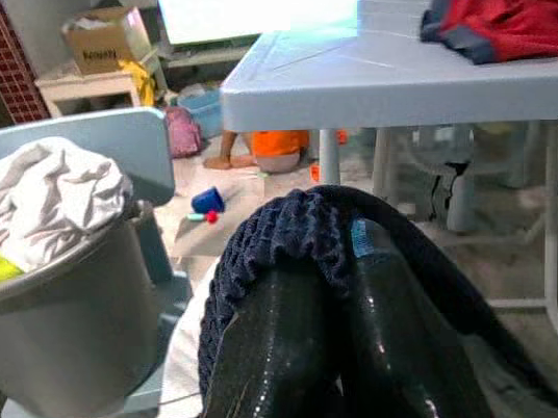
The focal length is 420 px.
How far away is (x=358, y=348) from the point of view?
0.197 feet

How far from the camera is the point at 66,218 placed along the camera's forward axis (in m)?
0.532

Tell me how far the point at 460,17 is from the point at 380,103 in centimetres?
17.1

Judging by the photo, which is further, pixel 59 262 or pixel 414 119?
pixel 59 262

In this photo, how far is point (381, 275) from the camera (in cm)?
6.6

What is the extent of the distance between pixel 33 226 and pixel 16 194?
0.216 feet

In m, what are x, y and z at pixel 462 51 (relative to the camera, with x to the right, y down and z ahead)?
(0.190, -0.163, 0.431)

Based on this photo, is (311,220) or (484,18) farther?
(484,18)

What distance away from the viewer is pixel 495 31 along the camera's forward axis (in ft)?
1.392

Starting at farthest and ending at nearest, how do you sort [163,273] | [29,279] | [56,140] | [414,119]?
[163,273]
[56,140]
[29,279]
[414,119]

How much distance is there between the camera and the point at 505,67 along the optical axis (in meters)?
0.391

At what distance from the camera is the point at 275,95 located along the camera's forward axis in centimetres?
41.1

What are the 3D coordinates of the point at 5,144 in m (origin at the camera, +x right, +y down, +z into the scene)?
(-0.482, -0.115, 0.758)

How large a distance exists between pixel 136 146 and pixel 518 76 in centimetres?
63.0

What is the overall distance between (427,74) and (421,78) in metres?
0.012

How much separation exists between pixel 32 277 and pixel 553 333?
1.130m

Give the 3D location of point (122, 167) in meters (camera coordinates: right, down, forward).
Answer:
(-0.293, -0.077, 0.799)

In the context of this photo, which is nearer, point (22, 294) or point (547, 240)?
point (22, 294)

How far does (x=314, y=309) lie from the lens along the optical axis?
6.3cm

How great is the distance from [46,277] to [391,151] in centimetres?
67.0

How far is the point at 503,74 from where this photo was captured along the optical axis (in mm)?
375

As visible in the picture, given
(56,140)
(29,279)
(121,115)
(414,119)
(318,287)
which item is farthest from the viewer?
(121,115)

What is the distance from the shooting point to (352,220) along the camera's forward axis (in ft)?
0.266
